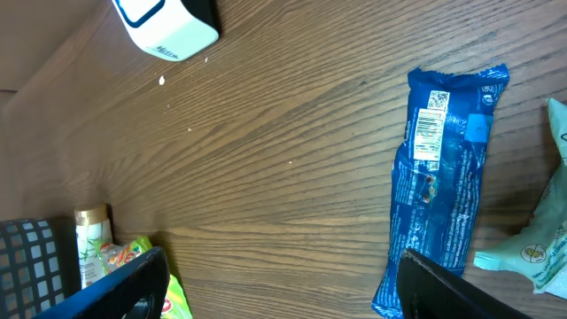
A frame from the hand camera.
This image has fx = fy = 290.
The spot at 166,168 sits 407 mm from the camera.
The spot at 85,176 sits 555 mm from the camera.
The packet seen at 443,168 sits 192 mm from the camera.
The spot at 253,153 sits 316 mm from the camera.
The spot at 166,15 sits 284 mm from the camera.
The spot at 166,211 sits 417 mm from the camera.
